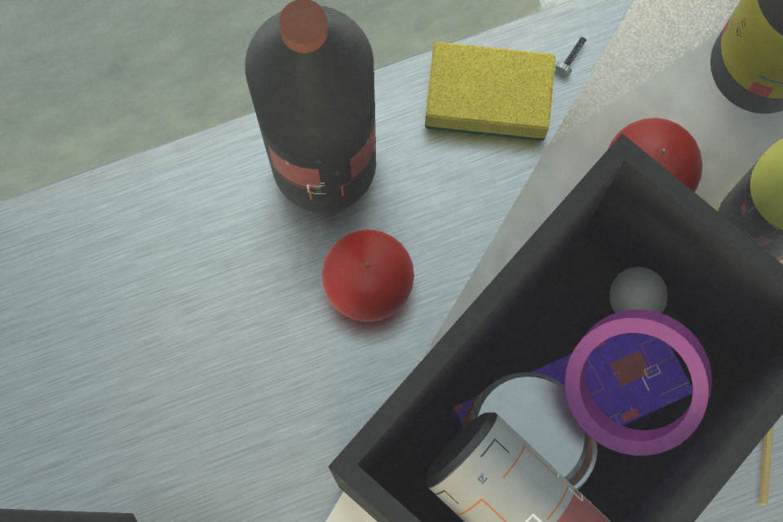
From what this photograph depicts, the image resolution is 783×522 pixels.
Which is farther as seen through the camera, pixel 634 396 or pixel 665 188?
pixel 634 396

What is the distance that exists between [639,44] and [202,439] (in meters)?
0.49

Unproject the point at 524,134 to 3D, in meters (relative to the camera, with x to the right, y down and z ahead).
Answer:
(0.111, -0.105, 1.194)

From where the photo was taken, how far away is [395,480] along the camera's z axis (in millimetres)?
1138

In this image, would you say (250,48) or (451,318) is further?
(451,318)

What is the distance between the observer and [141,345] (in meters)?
1.17

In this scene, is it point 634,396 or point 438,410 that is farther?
point 438,410

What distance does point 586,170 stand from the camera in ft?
3.93

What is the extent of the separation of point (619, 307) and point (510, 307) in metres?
0.09

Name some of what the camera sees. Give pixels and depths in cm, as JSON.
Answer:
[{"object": "bolt", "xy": [572, 55], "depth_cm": 121.2}, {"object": "bottle", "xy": [315, 104], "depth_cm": 94.9}]

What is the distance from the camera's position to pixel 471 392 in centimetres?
115.4

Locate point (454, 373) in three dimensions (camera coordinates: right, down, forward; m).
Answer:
(0.048, 0.085, 1.091)

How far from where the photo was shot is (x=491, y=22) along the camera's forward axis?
1.94 m

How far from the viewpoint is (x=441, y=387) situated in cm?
108.6

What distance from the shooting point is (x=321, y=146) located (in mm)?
1010

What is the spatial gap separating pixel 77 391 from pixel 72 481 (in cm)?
7.2

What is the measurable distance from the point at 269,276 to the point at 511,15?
0.87 metres

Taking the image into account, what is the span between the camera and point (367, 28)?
1.79 meters
